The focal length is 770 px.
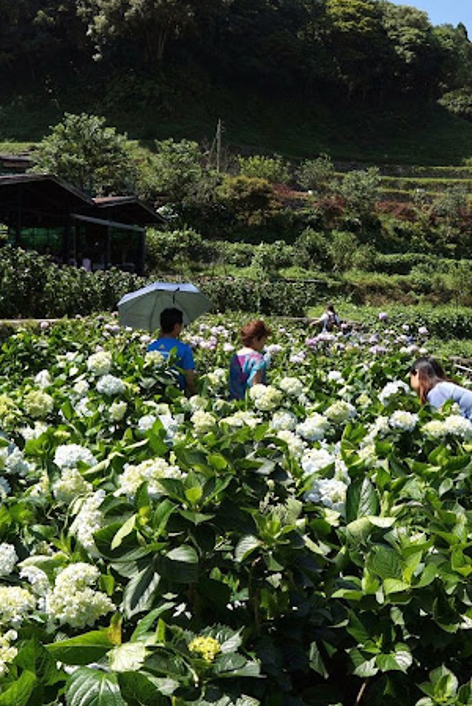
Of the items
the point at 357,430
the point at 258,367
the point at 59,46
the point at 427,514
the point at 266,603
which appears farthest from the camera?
the point at 59,46

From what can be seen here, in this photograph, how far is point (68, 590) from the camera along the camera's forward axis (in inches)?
47.0

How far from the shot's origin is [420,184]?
127 feet

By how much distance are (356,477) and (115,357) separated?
5.43ft

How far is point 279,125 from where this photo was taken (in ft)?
155

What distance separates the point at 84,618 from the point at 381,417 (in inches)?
49.2

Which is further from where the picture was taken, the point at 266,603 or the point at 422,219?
the point at 422,219

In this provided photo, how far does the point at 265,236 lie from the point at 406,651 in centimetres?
2706

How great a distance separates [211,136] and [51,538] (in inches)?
1635

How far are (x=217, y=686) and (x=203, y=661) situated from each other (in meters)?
0.08

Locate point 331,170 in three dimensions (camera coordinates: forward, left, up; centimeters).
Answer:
(3601, -450, 862)

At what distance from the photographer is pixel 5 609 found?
3.99 feet

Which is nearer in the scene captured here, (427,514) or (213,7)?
(427,514)

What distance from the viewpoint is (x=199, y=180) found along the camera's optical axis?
27.6 metres

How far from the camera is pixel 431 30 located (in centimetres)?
5035

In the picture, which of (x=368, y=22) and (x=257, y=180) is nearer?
(x=257, y=180)

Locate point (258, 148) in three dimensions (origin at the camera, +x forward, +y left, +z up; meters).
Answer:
(42.03, -1.26, 11.23)

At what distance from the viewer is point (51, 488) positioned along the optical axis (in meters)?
1.77

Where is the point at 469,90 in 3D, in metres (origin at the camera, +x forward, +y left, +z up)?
(52.79, -16.37, 18.42)

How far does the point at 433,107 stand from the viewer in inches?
2036

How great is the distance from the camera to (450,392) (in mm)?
2956

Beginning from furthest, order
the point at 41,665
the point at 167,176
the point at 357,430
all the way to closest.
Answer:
the point at 167,176 > the point at 357,430 > the point at 41,665

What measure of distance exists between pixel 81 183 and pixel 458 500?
23.6m
